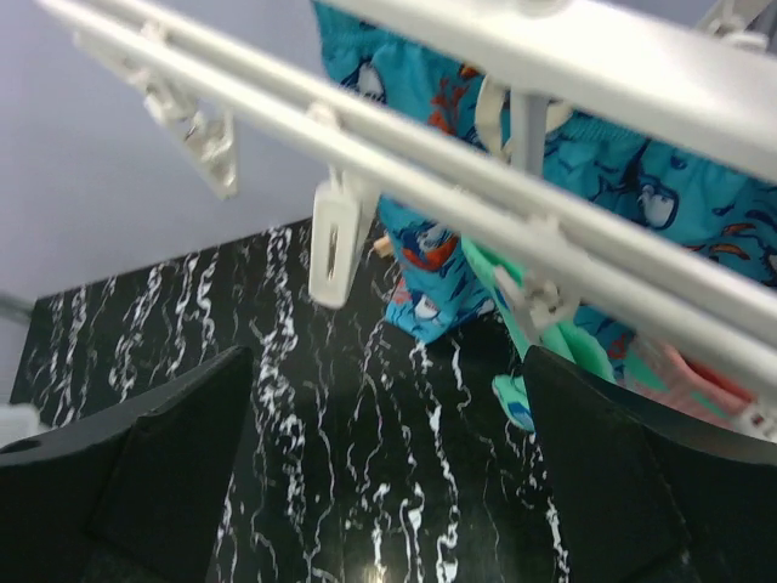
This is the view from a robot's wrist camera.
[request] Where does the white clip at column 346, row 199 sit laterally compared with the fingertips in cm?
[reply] Maybe 1.2 cm left.
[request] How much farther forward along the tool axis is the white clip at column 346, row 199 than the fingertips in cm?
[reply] I'd say 2.8 cm.
